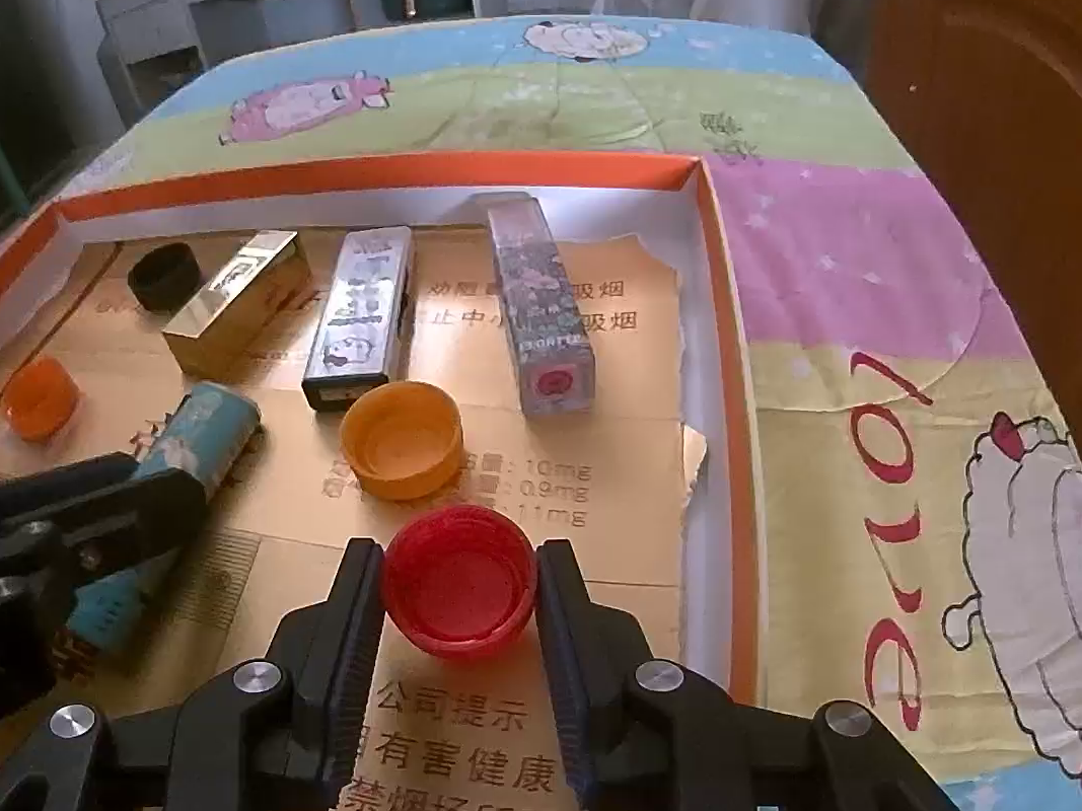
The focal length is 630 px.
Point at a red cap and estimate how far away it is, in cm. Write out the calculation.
Pixel: (461, 568)
Endpoints: (459, 505), (459, 659)
Size in the image = 659 - 505 = 154 px
Physical size ≈ 3.0 cm
Depth = focal length × physical size / size in the image = 630 × 3.0 / 154 = 12.3 cm
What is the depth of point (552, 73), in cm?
34.3
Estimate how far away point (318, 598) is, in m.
0.138
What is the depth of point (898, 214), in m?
0.216
